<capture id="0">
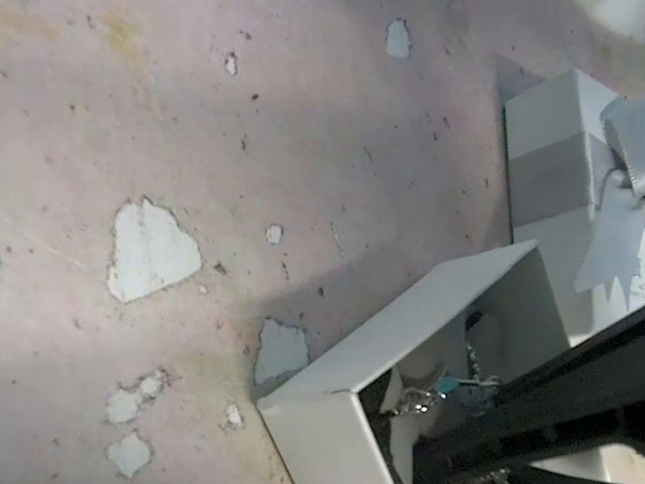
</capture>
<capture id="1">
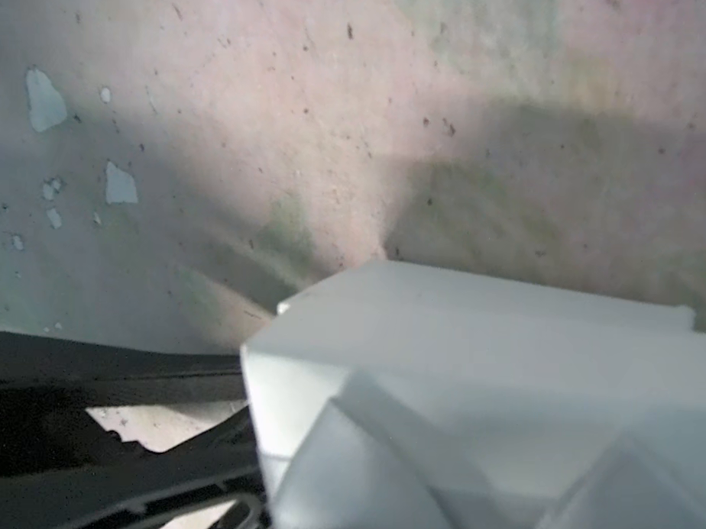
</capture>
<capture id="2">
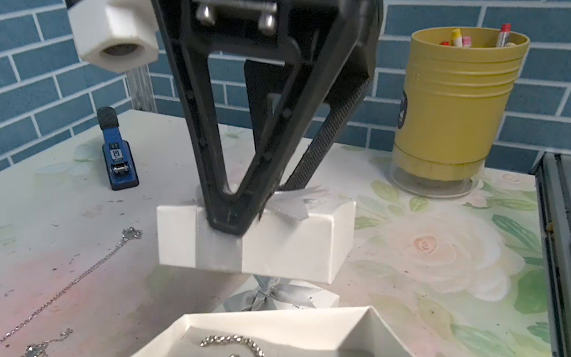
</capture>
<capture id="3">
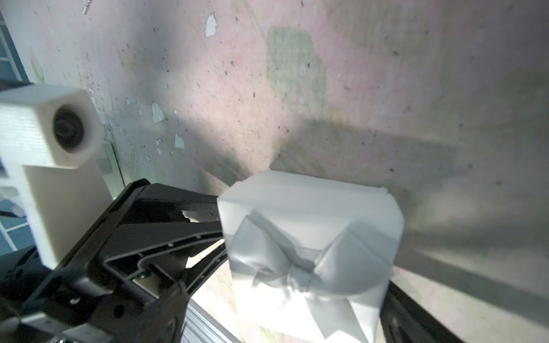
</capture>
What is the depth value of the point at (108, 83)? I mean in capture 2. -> 754 millimetres.
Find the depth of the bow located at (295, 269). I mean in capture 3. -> 83 millimetres.
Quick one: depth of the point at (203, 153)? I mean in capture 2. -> 152 millimetres.
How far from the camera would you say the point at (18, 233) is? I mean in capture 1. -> 223 millimetres.
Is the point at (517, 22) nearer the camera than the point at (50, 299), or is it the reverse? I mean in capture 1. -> The point at (517, 22).
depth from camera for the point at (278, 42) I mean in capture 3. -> 101 millimetres.
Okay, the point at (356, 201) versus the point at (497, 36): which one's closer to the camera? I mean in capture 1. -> The point at (497, 36).
